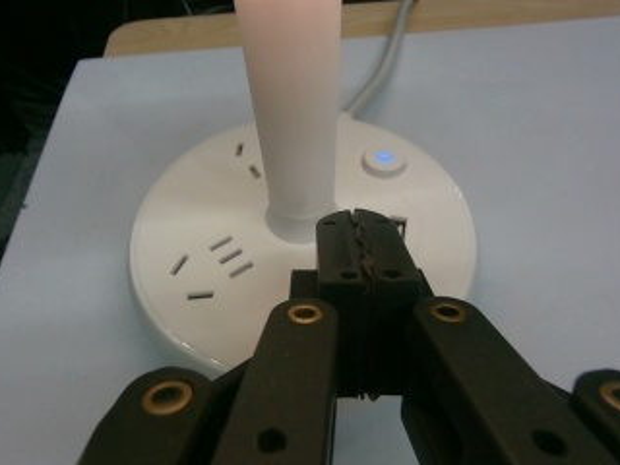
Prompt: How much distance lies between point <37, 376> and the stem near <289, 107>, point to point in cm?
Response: 12.9 centimetres

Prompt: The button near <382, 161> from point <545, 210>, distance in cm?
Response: 8.3 centimetres

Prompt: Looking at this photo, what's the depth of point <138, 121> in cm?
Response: 23.4 centimetres

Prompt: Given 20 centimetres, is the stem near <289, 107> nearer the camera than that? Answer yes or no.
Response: yes

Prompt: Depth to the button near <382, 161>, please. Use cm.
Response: 15.9 centimetres

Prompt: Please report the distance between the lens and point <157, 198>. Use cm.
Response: 15.4 centimetres

